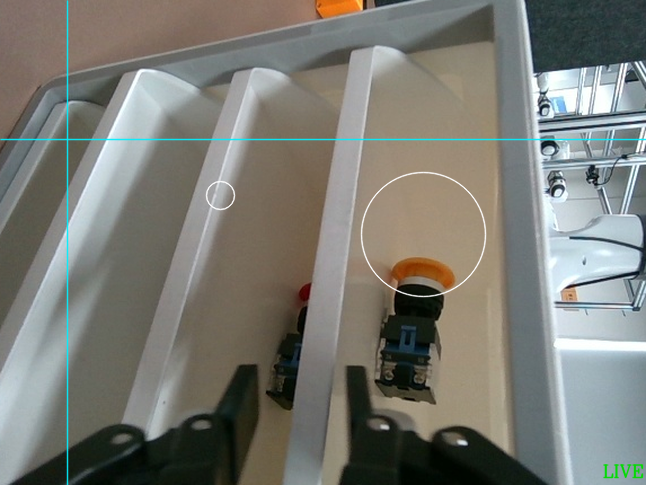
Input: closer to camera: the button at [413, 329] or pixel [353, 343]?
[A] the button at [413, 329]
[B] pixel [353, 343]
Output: B
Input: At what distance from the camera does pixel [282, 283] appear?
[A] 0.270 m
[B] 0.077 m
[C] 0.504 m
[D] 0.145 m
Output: A
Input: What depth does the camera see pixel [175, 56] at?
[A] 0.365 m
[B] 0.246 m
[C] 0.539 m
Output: B
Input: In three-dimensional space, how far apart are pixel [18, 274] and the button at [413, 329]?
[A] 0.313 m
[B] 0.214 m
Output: B
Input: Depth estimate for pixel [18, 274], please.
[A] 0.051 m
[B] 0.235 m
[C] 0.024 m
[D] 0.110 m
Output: B
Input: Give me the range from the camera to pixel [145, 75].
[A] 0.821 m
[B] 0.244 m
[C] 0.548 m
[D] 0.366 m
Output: B
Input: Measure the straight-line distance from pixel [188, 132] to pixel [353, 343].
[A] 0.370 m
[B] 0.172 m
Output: B
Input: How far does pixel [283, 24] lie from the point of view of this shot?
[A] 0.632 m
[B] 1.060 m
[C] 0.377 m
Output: A
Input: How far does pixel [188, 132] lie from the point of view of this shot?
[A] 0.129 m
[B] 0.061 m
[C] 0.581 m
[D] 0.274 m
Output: D
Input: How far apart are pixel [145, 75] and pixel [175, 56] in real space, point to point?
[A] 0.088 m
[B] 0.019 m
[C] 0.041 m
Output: B
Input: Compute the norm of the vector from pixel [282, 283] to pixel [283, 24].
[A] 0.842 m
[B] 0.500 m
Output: B
